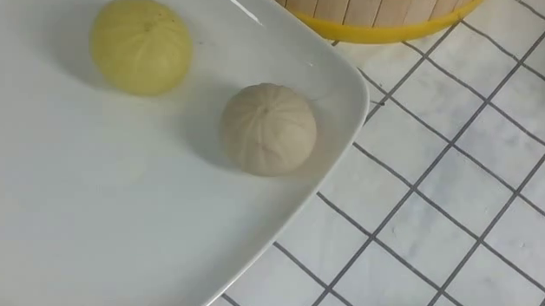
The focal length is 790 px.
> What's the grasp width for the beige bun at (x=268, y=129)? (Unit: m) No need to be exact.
about 0.05 metres
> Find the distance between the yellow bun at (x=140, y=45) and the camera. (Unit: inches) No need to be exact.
about 16 inches
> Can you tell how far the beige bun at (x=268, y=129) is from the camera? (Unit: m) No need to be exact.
about 0.41 metres
